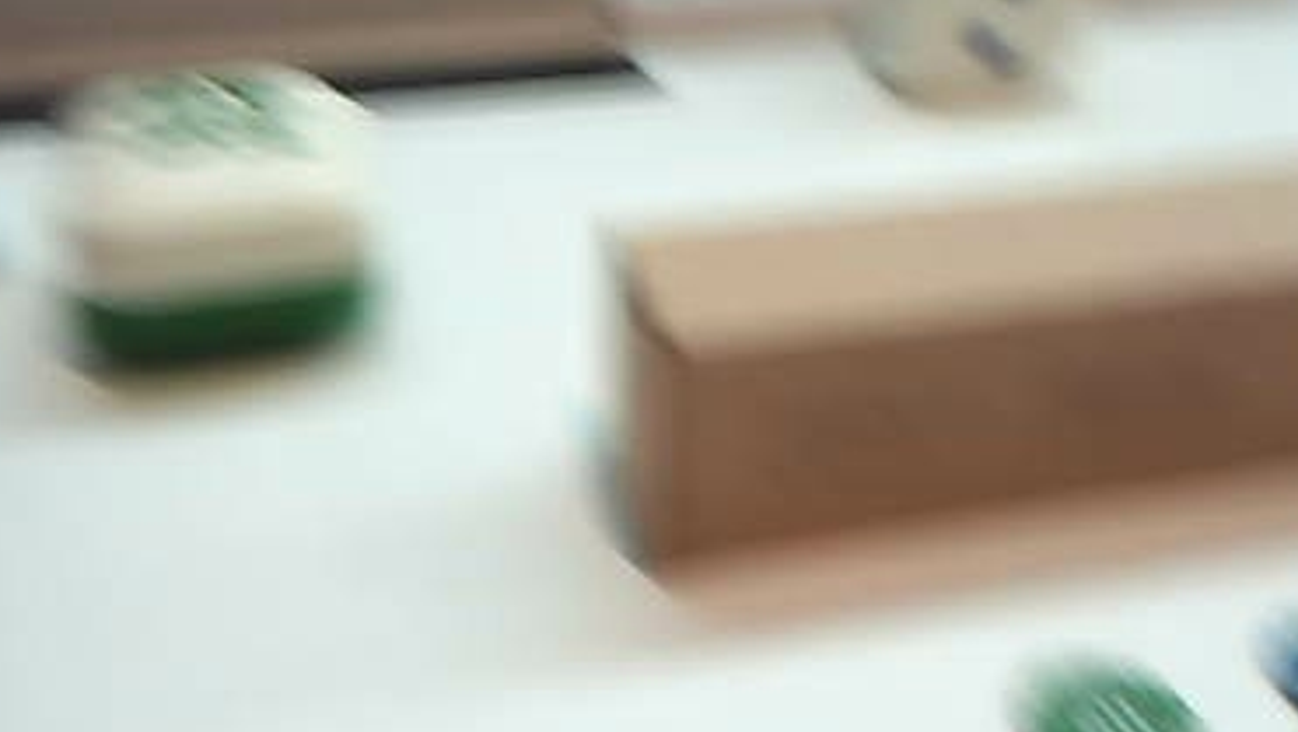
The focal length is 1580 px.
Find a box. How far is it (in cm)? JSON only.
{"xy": [830, 369], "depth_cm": 36.6}
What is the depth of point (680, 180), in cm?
57.8
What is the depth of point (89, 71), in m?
0.666
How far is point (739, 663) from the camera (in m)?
0.356
